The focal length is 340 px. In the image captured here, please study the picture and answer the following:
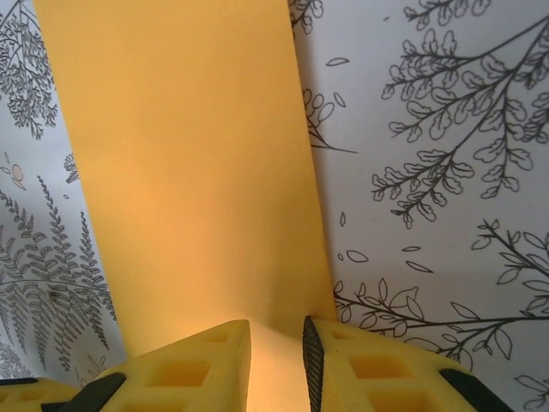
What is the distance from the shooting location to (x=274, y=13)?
7.6 centimetres

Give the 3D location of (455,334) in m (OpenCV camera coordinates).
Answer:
(0.040, 0.029, 0.075)

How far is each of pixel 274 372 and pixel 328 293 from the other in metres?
0.036

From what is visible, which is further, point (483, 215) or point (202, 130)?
point (202, 130)

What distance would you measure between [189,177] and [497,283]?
0.081 m

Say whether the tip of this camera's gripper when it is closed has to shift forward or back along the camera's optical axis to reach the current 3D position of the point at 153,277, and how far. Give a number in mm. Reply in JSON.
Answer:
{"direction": "forward", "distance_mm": 25}

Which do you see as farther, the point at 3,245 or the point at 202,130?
the point at 3,245

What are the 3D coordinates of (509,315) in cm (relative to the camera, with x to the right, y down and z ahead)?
(4.9, 2.3, 6.9)

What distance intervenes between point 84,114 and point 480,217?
0.403 feet

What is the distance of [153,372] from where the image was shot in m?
0.063

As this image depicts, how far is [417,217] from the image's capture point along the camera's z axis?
73 millimetres

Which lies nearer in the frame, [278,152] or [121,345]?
[278,152]

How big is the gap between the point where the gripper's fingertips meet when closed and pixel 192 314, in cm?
3.6

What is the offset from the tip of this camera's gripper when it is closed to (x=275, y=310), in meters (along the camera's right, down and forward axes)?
(-0.002, -0.006, 0.003)

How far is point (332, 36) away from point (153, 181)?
68 millimetres

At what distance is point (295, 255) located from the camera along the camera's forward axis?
0.089 meters

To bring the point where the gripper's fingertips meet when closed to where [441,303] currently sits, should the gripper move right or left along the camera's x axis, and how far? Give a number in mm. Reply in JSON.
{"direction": "right", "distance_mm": 36}

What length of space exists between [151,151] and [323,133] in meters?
0.056

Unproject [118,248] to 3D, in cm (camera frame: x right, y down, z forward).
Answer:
(-5.9, 1.6, 12.4)

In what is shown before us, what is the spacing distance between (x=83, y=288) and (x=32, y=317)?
0.057 meters

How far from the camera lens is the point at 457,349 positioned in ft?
0.248

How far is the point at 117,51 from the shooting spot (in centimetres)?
10.0

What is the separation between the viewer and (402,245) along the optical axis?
7.6 centimetres

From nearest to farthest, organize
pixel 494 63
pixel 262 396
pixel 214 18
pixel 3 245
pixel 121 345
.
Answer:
pixel 494 63 → pixel 214 18 → pixel 262 396 → pixel 121 345 → pixel 3 245

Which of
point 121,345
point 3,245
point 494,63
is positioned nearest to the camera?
point 494,63

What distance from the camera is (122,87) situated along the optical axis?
0.339 ft

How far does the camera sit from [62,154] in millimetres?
126
